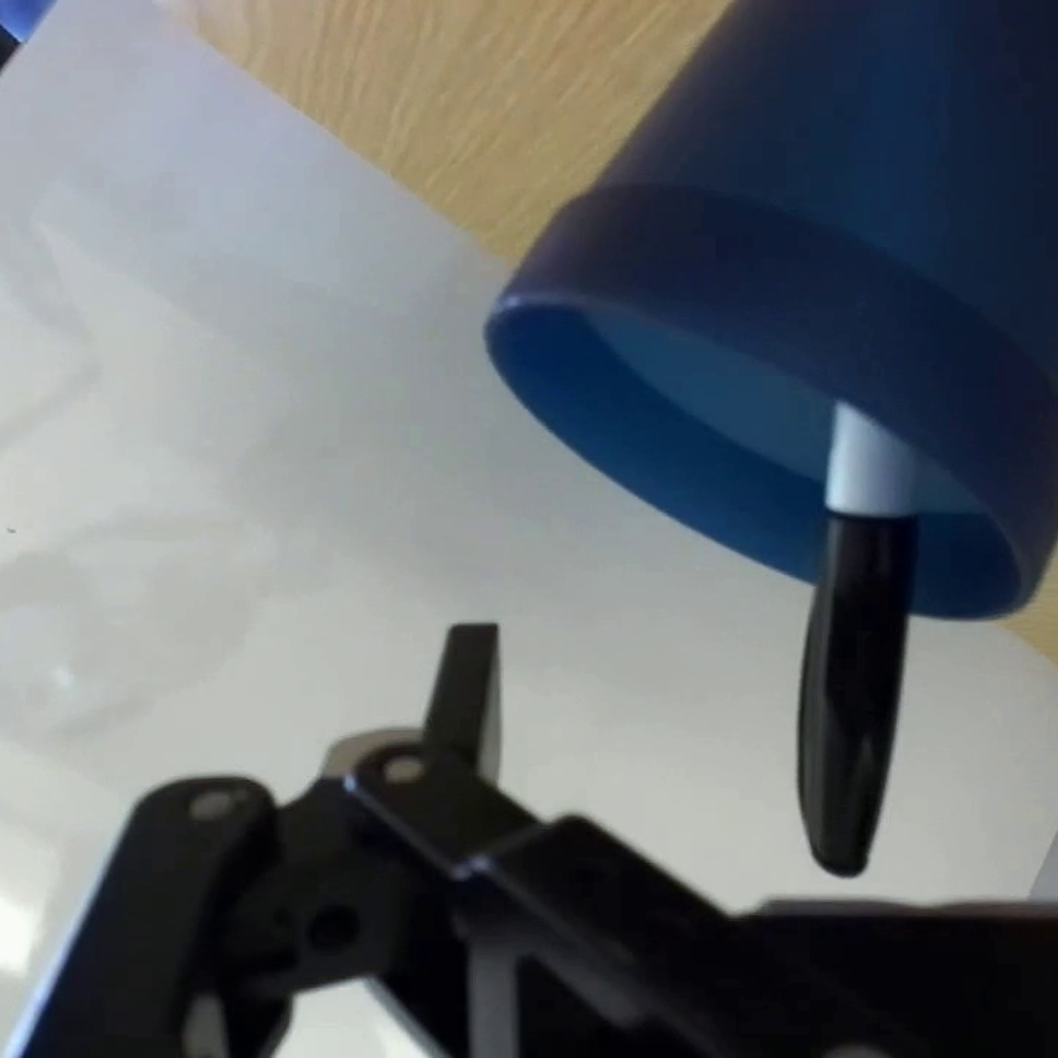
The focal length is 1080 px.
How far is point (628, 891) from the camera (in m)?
0.09
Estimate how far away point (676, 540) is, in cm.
55.5
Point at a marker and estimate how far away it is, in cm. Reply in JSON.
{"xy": [863, 597], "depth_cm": 14.7}
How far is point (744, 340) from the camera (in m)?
0.10
